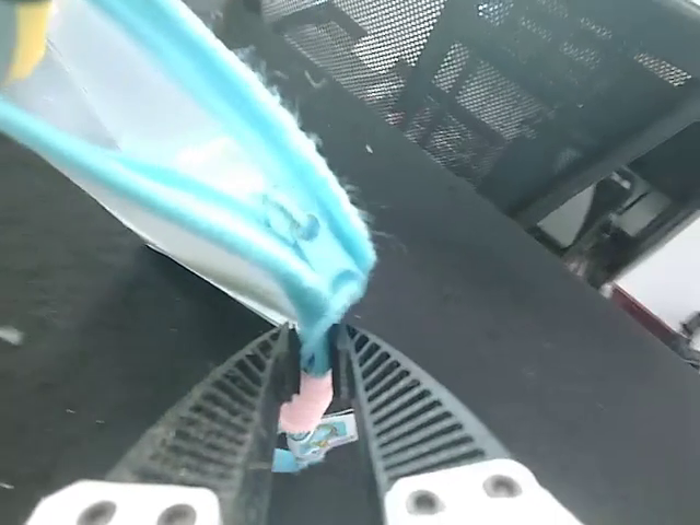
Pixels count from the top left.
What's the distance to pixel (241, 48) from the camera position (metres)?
0.44 metres
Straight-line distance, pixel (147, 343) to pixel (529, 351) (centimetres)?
24 centimetres
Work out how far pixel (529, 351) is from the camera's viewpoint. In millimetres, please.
336 millimetres
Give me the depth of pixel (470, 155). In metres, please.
0.50 metres
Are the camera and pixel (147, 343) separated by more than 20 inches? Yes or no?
no
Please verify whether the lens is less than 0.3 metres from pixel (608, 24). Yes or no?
no
